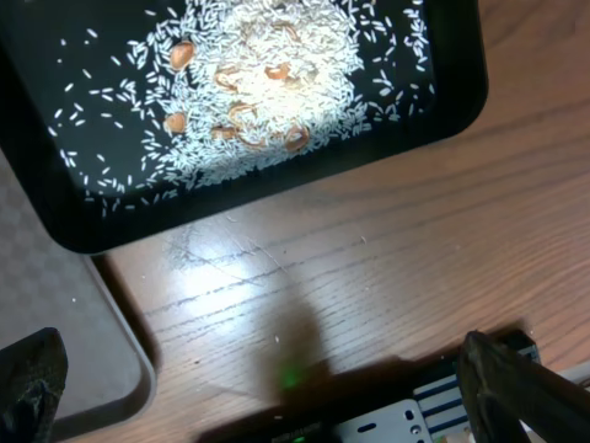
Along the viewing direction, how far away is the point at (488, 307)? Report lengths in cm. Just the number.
34.0
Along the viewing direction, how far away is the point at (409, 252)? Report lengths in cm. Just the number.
31.3
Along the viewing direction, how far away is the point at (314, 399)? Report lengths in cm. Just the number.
35.2
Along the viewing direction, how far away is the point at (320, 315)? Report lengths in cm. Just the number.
32.3
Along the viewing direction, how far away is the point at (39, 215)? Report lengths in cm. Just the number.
22.6
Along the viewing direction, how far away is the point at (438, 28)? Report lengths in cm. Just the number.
25.1
